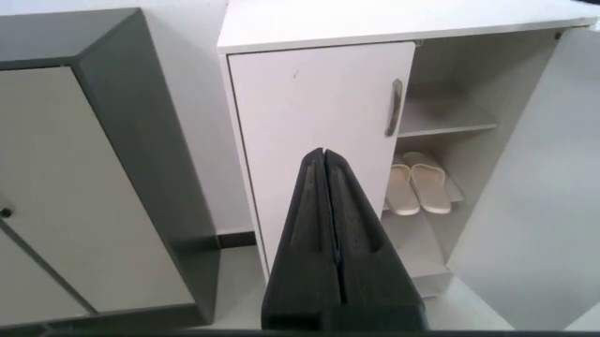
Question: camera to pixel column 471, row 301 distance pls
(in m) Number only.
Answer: 0.864

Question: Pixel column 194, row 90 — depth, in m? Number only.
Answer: 0.668

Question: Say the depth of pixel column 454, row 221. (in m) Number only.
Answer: 0.741

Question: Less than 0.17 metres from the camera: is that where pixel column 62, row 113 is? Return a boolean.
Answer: False

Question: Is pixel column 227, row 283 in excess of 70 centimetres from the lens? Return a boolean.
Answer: True

